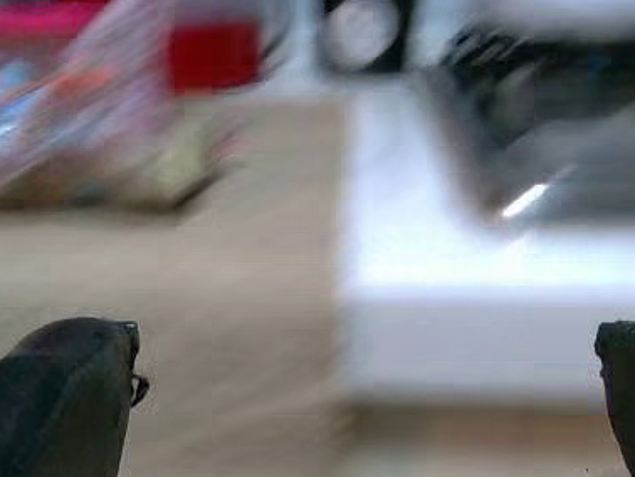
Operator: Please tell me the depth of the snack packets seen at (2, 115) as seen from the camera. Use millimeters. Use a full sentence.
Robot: The image puts the snack packets seen at (2, 115) at a depth of 228 mm.
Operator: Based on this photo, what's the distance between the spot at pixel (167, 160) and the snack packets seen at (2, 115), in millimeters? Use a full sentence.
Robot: Measured point to point, the spot at pixel (167, 160) and the snack packets seen at (2, 115) are 61 mm apart.
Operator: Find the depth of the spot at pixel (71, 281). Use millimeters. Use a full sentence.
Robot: Along the camera's viewing axis, the spot at pixel (71, 281) is 192 mm out.
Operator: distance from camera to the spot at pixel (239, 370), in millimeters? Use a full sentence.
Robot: The distance from the camera to the spot at pixel (239, 370) is 187 mm.
